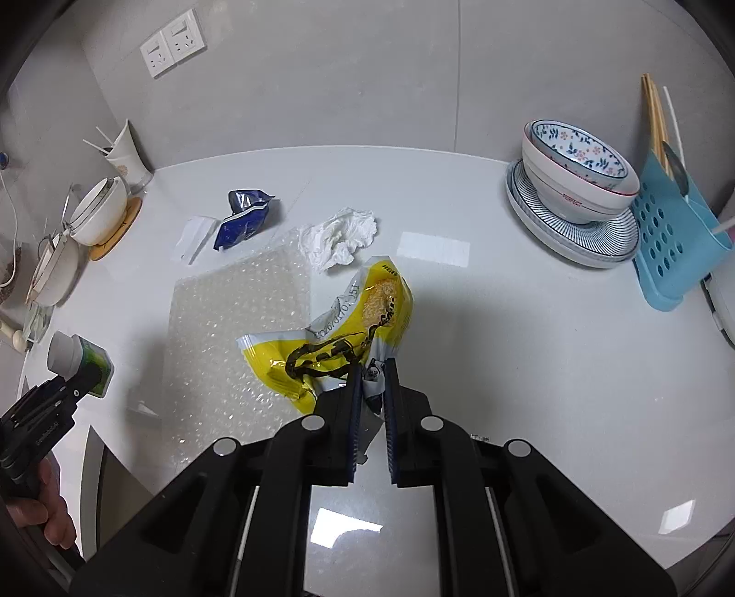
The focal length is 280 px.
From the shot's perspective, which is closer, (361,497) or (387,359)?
(387,359)

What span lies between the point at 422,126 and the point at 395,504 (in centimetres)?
43.8

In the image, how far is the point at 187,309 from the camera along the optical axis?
0.28m

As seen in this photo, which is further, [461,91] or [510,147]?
[510,147]

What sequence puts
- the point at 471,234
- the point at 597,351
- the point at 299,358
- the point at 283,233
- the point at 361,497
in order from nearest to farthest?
the point at 299,358, the point at 361,497, the point at 597,351, the point at 471,234, the point at 283,233

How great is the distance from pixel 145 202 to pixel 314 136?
16.45 inches

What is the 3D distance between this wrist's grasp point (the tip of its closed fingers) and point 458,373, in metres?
0.11

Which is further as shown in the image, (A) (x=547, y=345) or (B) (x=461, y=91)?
(B) (x=461, y=91)

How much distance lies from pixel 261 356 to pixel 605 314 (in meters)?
0.31

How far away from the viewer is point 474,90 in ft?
0.89

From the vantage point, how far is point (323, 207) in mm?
334

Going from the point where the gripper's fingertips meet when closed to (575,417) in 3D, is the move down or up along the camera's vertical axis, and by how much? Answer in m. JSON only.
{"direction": "down", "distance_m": 0.064}

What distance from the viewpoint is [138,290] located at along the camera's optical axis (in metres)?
0.31

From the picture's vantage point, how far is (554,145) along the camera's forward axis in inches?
10.65

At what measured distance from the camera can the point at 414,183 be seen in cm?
33.9

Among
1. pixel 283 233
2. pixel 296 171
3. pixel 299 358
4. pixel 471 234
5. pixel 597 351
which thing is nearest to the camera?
pixel 299 358

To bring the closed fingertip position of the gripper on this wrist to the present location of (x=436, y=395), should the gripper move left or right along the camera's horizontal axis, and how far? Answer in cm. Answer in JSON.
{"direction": "right", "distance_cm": 4.8}

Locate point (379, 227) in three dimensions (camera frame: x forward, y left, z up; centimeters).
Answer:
(30.6, -0.6, 7.9)

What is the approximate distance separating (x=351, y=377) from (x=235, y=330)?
0.20 meters

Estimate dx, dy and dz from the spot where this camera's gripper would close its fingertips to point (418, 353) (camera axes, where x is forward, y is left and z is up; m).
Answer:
(0.101, -0.036, -0.009)

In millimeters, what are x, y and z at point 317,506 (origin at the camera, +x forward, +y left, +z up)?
(175, 44, -162)

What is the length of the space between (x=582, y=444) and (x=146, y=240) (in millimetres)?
654

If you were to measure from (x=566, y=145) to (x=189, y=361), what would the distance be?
0.52 metres

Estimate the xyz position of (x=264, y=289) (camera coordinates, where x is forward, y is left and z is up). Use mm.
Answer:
(280, 114, 11)

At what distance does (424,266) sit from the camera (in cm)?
27.3

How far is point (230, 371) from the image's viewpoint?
23.9cm

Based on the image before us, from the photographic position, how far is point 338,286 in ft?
0.89
